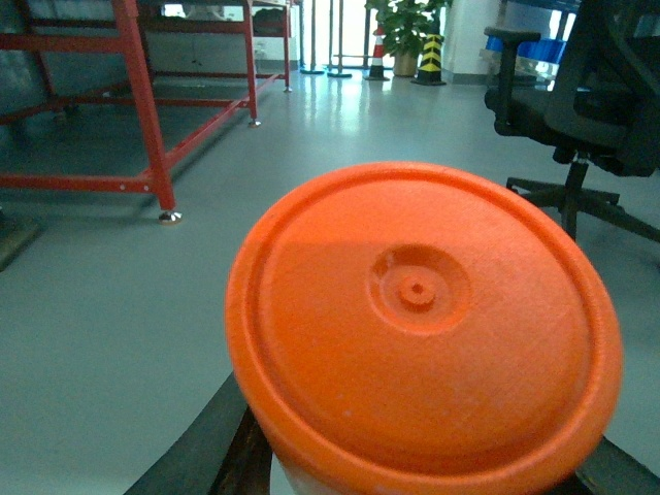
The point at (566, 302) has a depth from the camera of 6.0 centimetres.
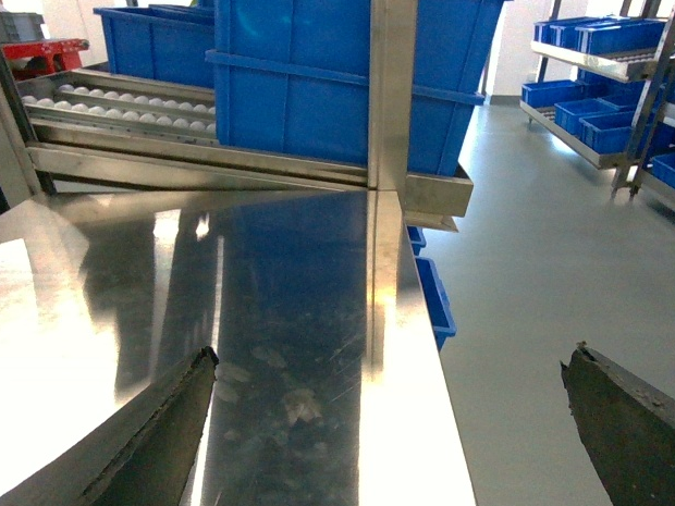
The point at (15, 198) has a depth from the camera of 76.6 centimetres.
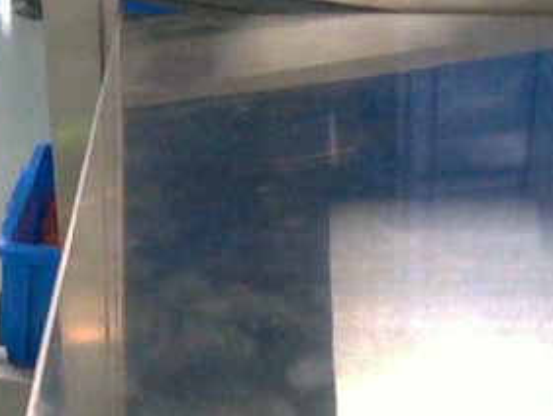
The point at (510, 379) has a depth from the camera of 23.3 centimetres.
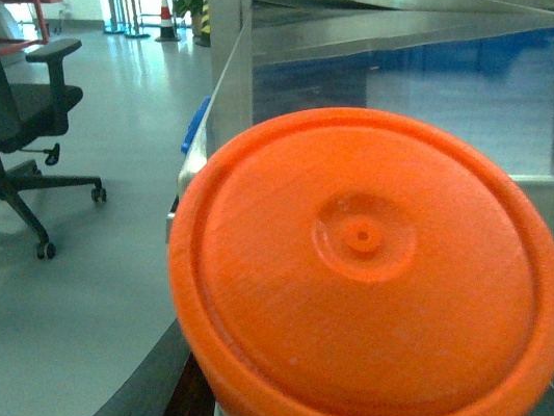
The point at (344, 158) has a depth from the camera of 6.2 centimetres.
